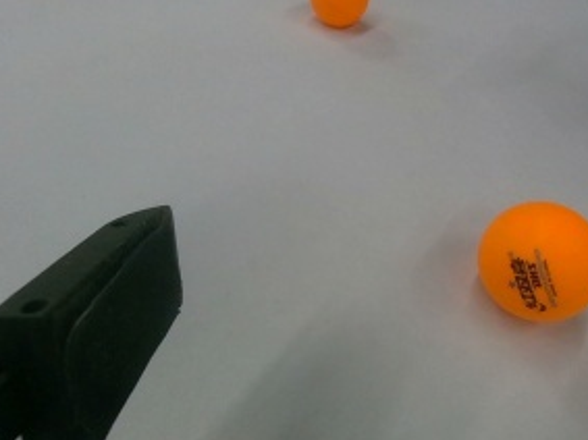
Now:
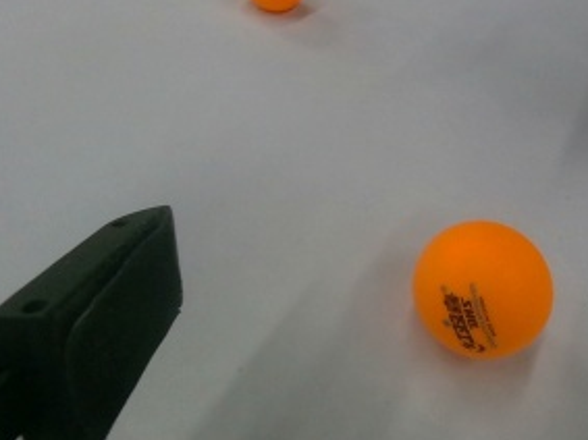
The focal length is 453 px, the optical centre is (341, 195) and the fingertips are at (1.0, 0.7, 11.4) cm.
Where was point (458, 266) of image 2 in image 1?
[523, 236]
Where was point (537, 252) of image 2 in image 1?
out of view
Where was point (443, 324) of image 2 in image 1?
[508, 286]
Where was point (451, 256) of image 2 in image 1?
[517, 228]
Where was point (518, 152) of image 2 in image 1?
[565, 156]
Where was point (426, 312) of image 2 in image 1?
[491, 278]
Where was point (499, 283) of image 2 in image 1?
[561, 250]
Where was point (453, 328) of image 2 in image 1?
[518, 289]
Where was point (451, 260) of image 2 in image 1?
[517, 231]
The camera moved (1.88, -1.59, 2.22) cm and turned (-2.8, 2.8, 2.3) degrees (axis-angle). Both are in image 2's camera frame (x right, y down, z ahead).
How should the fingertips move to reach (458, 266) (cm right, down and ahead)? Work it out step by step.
Same point in image 1: (523, 236)
Lens distortion: small
Corrected for the turn = (523, 236) rotated by (2.8, -2.8, -2.3) degrees = (498, 206)
Shift in y = 206 - 266 = -60 px
Pixels from centre = 206 - 195 = 11 px
Depth = (focal length * move down - pixels from centre * move ahead) / shift = (453 * (-1.59) - 11 * 2.22) / (-60) = (-720.27 - 24.42) / (-60) = -744.69 / (-60) = 12.4 cm
Right of the camera = (x - centre x) * depth / focal length = (458 - 341) * 12.4 / 453 = 3.2 cm
Down from the camera = (y - centre y) * depth / focal length = (266 - 195) * 12.4 / 453 = 1.9 cm
From the fingertips = (right, down, depth) - fingertips = (3.2, 1.9, 12.4) - (1.0, 0.7, 11.4) = (2.2, 1.2, 1.0) cm
Would the fingertips close on that exact spot? maybe
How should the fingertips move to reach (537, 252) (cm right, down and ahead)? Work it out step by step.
Same point in image 1: out of view, so can't triangulate
Depth ≈ 12.9 cm
Right of the camera = (x - centre x) * depth / focal length = (537 - 341) * 12.9 / 453 = 5.6 cm
Down from the camera = (y - centre y) * depth / focal length = (252 - 195) * 12.9 / 453 = 1.6 cm
From the fingertips = (right, down, depth) - fingertips = (5.6, 1.6, 12.9) - (1.0, 0.7, 11.4) = (4.6, 0.9, 1.5) cm
Would the fingertips close on that exact spot? maybe
